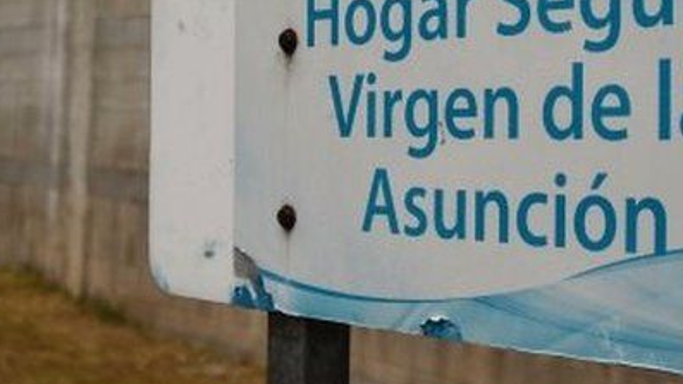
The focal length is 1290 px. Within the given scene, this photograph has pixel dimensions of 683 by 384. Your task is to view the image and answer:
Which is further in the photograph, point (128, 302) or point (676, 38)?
point (128, 302)

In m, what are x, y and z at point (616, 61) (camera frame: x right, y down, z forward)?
(0.32, -0.15, 1.47)

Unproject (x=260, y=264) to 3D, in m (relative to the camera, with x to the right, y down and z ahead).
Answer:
(-0.12, 0.10, 1.86)

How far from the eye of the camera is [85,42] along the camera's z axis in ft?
25.8

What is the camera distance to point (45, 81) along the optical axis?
8.35 meters

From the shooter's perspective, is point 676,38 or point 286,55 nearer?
point 676,38

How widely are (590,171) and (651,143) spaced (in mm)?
83

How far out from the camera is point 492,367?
518 centimetres

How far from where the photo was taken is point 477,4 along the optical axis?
5.29ft

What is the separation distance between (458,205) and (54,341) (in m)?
5.71

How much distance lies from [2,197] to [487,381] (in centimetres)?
487

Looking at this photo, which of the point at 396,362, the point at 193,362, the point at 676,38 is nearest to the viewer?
the point at 676,38

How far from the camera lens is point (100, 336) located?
7.19 meters

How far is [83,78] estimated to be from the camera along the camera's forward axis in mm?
7862

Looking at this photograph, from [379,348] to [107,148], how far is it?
264 centimetres

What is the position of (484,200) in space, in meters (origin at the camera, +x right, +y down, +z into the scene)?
(0.18, 0.01, 1.59)

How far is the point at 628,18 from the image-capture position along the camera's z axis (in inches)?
57.6

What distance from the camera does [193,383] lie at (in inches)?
245

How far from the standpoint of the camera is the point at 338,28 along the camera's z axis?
1.77m

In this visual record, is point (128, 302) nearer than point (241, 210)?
No

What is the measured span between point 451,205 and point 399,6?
280 mm

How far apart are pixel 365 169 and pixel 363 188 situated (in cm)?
3

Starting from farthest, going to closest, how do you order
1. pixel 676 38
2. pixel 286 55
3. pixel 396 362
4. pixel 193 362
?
pixel 193 362
pixel 396 362
pixel 286 55
pixel 676 38
